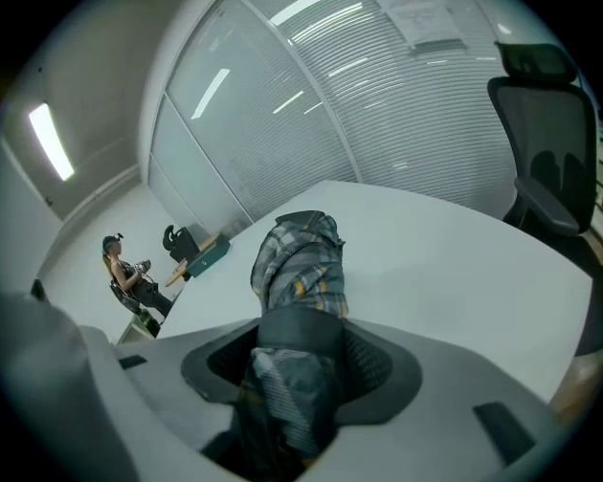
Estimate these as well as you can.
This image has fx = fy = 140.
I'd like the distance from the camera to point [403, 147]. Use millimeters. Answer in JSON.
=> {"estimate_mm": 582}
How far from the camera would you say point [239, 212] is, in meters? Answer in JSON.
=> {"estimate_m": 1.39}
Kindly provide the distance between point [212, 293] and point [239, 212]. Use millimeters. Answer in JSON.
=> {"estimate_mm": 1137}
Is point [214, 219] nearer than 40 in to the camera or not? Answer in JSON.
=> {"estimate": false}
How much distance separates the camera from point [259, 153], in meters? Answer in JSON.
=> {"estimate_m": 0.91}
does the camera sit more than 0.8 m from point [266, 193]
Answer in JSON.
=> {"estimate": true}
